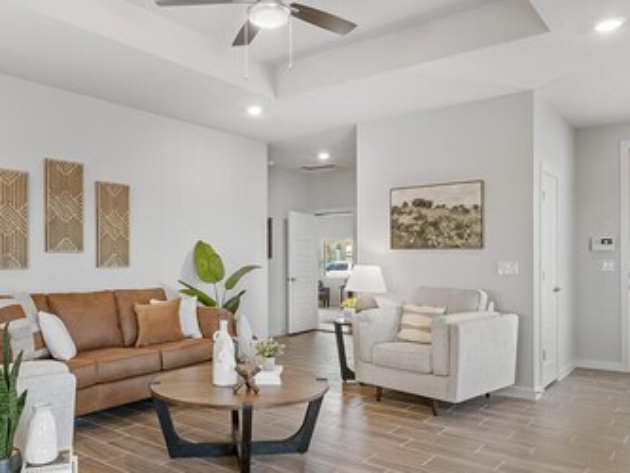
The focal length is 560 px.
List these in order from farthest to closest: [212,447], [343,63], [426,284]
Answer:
[426,284] > [343,63] > [212,447]

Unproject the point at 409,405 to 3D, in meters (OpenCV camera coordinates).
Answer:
(0.77, 1.41, 4.68)

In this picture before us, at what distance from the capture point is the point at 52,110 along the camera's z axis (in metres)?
4.76

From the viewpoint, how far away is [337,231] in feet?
38.1

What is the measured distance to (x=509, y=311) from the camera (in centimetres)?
518

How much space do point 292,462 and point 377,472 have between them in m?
0.50

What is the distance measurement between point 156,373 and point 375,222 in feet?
9.35

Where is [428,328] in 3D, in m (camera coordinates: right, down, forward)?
(0.95, 0.79, 4.86)

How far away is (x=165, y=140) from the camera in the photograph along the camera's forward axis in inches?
229

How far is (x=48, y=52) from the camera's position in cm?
394

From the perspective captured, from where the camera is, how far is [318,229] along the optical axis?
10.0 m

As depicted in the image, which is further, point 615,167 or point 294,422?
point 615,167

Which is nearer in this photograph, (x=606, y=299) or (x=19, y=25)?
(x=19, y=25)

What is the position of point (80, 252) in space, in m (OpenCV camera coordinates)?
(-2.14, 0.15, 4.92)

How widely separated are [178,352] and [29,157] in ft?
6.77

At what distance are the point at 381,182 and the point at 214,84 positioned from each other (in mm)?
2121

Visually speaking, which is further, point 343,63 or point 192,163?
point 192,163

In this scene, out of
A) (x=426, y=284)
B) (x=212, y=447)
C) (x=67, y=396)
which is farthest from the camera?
(x=426, y=284)

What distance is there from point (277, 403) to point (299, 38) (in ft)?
9.80

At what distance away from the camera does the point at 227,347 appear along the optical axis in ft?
11.1

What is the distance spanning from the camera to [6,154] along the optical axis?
4.40 meters

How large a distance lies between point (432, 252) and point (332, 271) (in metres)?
6.93

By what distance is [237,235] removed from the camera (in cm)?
671
